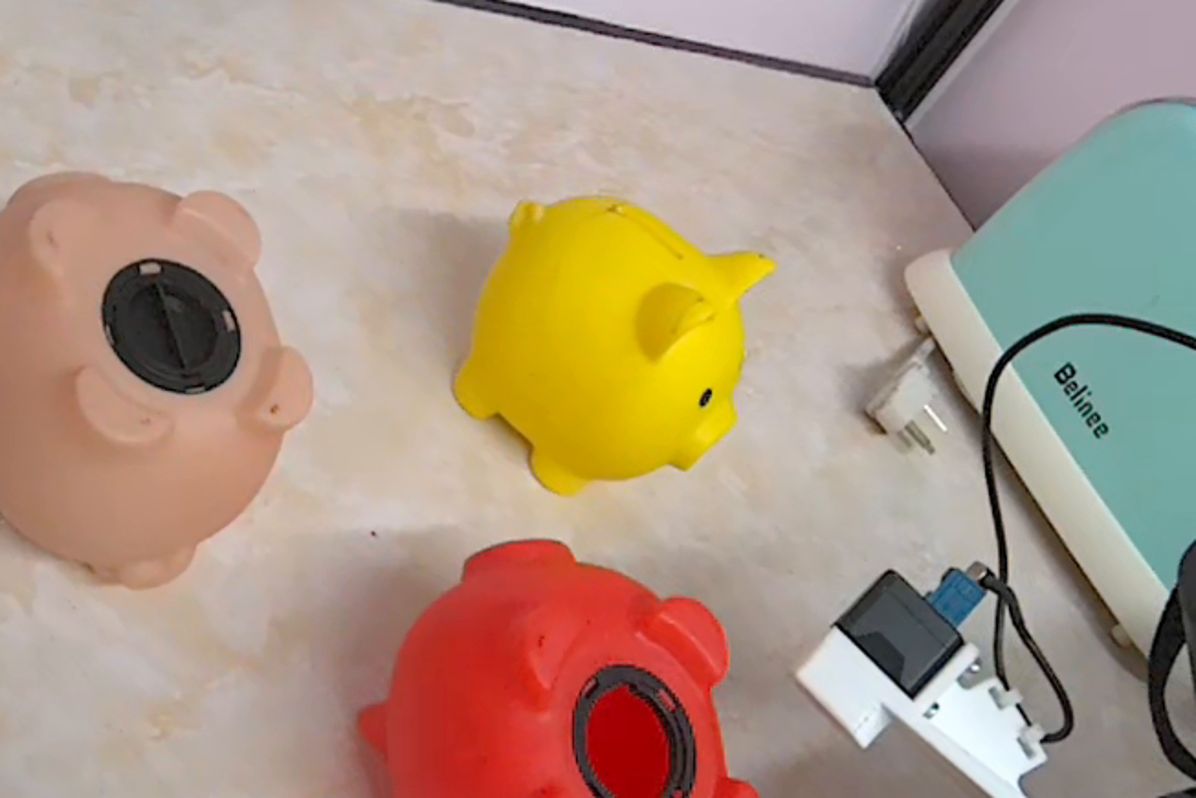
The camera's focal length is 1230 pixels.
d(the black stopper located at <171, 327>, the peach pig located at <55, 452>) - 0.048 meters.
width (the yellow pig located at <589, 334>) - 0.109 meters.
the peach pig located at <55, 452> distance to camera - 0.357 meters.
